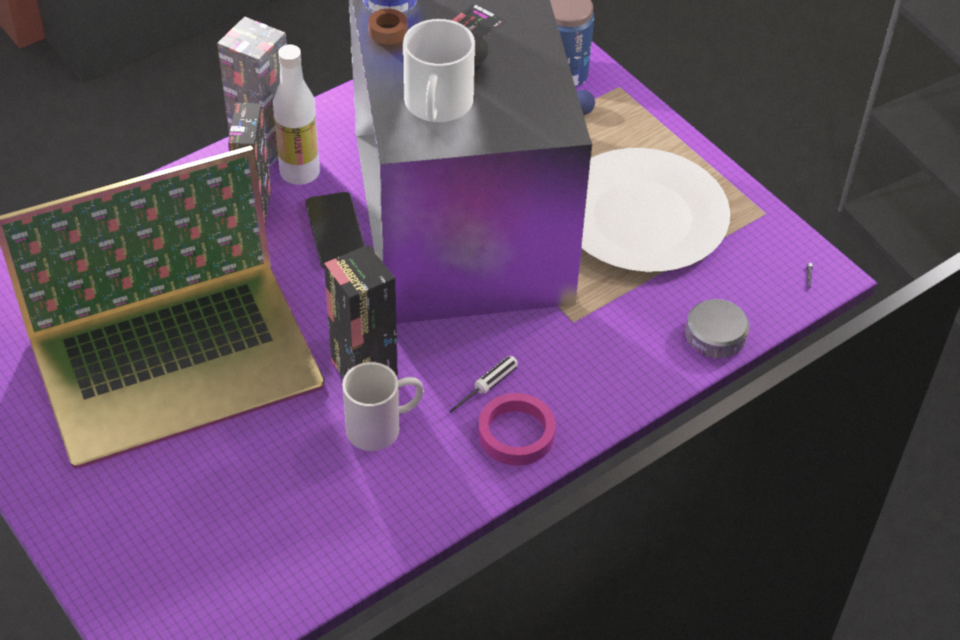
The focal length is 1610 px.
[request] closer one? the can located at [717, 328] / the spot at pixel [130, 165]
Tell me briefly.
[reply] That would be the can located at [717, 328].
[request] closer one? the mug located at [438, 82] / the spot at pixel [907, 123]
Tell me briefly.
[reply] That would be the mug located at [438, 82].
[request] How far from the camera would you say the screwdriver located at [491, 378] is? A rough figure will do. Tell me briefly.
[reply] Depth: 2.2 meters.
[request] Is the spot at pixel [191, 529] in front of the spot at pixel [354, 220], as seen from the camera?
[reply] yes
